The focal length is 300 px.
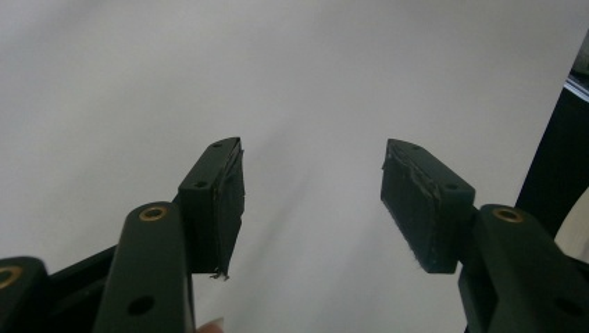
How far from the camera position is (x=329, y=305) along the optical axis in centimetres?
16.2

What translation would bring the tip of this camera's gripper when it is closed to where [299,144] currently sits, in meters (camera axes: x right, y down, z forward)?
(-0.002, -0.009, 0.081)

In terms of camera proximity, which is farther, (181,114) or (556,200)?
(556,200)

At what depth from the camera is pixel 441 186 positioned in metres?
0.08

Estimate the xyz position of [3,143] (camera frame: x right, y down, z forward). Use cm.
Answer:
(-15.7, -1.3, 16.2)

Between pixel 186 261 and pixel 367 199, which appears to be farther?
pixel 367 199

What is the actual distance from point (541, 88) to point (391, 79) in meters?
0.13

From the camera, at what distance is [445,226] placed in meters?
0.08

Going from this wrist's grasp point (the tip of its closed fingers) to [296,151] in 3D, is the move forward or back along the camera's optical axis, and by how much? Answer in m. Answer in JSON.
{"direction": "forward", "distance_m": 0.079}

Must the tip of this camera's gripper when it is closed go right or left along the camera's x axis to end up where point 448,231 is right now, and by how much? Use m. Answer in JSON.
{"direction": "right", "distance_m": 0.035}

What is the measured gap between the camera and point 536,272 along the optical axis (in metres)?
0.06

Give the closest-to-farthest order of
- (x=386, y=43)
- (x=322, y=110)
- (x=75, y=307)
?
(x=75, y=307) < (x=322, y=110) < (x=386, y=43)

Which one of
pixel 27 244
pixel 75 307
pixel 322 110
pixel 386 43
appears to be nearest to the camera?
pixel 75 307

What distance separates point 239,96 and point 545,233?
0.546ft

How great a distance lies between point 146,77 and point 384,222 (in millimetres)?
172

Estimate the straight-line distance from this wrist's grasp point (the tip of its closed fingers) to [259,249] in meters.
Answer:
0.08

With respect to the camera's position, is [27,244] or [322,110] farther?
[322,110]

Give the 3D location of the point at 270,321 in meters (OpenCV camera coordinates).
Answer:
(-0.013, 0.080, 0.155)

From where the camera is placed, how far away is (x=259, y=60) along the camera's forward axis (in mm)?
203

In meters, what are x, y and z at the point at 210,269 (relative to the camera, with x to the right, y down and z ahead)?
(-0.023, 0.028, 0.081)

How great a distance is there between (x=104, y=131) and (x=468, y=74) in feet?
0.83

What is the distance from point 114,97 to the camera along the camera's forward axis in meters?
0.18

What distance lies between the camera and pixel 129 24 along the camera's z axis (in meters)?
0.20

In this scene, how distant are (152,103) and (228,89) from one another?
0.153 ft

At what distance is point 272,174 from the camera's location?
0.18 metres

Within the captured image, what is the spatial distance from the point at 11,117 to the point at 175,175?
9.6 cm

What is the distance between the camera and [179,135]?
178 mm
